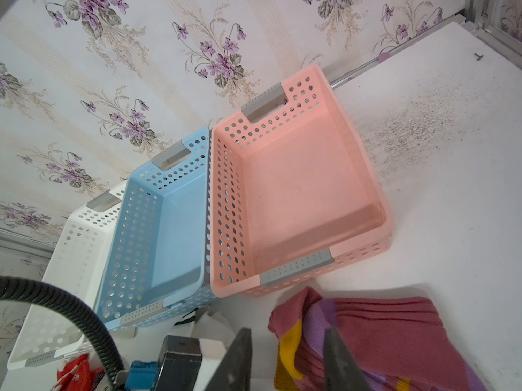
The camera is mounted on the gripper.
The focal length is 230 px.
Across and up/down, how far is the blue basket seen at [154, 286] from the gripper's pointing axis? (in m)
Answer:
In the gripper's frame, pointing the fingers straight at the blue basket seen at [154, 286] calls for a shift of 0.242 m to the left and 0.228 m down.
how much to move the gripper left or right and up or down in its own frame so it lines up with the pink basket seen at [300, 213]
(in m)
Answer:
The gripper should go 0.024 m to the right and 0.079 m down.
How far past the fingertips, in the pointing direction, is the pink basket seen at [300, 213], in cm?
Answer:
25.2 cm ahead.
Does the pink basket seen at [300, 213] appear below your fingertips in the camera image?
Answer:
No.
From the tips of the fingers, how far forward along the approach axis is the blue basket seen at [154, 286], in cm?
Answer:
About 26.3 cm.
